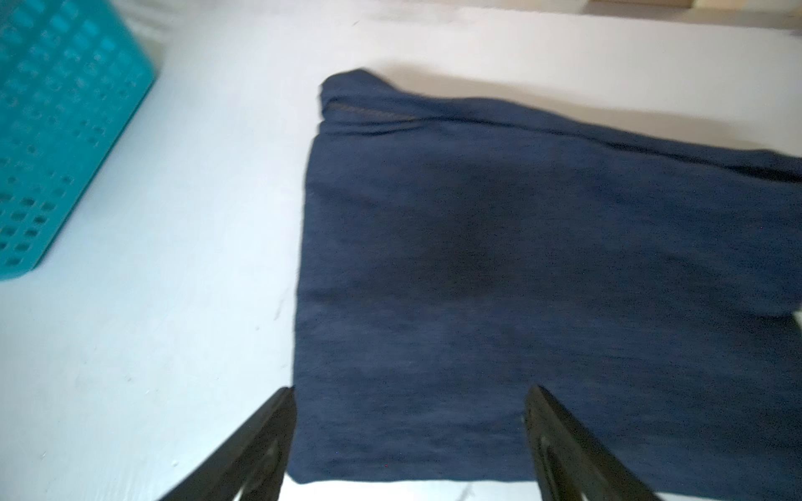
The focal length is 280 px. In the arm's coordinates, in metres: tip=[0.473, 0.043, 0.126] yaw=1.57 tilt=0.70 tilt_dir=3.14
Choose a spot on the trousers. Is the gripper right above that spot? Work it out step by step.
Trousers: at (520, 282)
Where the gripper would land: (405, 360)
Gap right in the image ≈ 0.077 m
Gap up in the image ≈ 0.046 m
Image right, in the arm's axes = (cos(yaw), sin(yaw)) = (cos(1.57), sin(1.57)) = (0.001, 1.000)
Image up, in the arm's axes = (-sin(yaw), cos(yaw)) = (-1.000, 0.001)
Move = gap right × image right + gap up × image up = 0.077 × (0.001, 1.000) + 0.046 × (-1.000, 0.001) = (-0.046, 0.077) m
Goal = tip + move = (0.473, 0.043) + (-0.046, 0.077) = (0.427, 0.120) m
Distance to move = √((-0.046)² + 0.077²) = 0.090 m
Lined up (within 0.02 m)? 0.090 ≥ 0.02, so no
